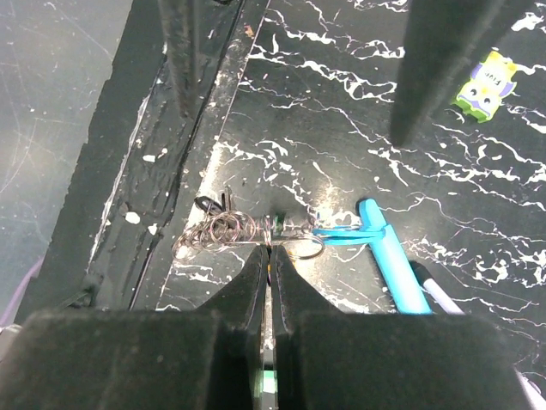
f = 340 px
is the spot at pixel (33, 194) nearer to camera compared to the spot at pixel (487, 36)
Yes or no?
No.
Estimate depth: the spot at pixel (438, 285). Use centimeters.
38.0cm.
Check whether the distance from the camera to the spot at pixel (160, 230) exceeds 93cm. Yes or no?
No.
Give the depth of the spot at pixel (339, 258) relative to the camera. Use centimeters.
41.2cm.
